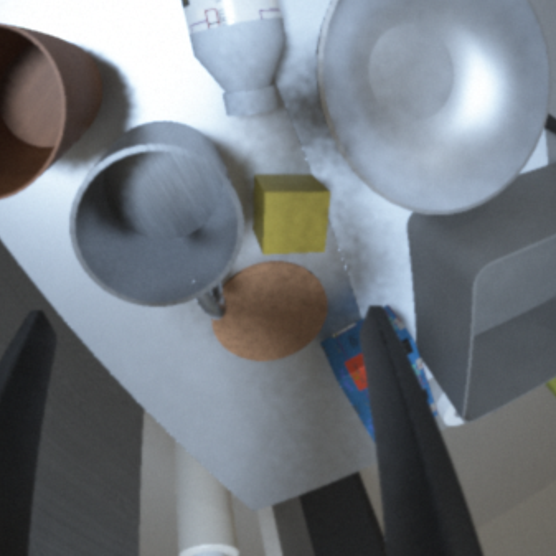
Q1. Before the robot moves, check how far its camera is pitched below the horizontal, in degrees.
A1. ~58°

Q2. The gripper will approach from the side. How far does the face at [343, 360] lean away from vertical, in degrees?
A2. ~0°

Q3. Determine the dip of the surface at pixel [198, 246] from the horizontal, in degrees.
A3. ~90°

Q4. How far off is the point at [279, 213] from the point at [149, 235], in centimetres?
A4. ~9.3 centimeters

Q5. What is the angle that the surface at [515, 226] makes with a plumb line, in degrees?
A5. ~0°

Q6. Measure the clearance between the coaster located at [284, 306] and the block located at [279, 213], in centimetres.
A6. ~2.6 centimeters

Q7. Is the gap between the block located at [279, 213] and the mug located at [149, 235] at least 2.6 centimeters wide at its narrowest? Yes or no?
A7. No

